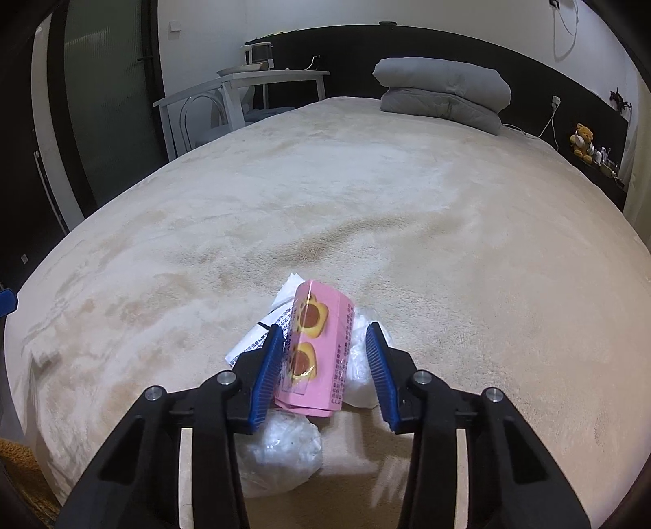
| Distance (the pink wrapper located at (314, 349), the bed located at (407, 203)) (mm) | 232 |
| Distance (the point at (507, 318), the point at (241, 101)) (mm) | 2030 |
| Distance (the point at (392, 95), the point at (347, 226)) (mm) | 1166 |
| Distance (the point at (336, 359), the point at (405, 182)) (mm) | 303 |
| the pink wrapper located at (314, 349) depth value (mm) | 108 |
